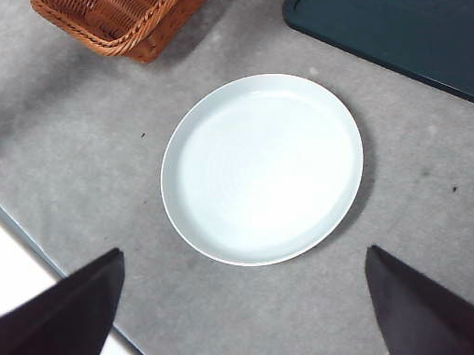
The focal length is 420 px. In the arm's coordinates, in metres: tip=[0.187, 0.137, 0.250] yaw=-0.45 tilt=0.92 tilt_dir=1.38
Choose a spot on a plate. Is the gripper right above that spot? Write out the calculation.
Plate: pixel (262, 168)
Spot straight below the gripper: (343, 343)
Offset right in the picture: about -0.056 m
Offset up in the picture: about 0.147 m
Picture right, in the arm's axes = (cos(yaw), sin(yaw)) = (cos(-0.45), sin(-0.45)) = (0.900, -0.435)
Picture up, in the arm's axes = (-sin(yaw), cos(yaw)) = (0.435, 0.900)
Move = offset right * picture right + offset up * picture up = -0.056 * (0.900, -0.435) + 0.147 * (0.435, 0.900) = (0.014, 0.157) m
New position = tip + move = (0.187, 0.137) + (0.014, 0.157) = (0.201, 0.294) m
Distance to move = sqrt(0.014^2 + 0.157^2) = 0.158 m
Lined up (within 0.02 m)? 0.158 >= 0.02, so no
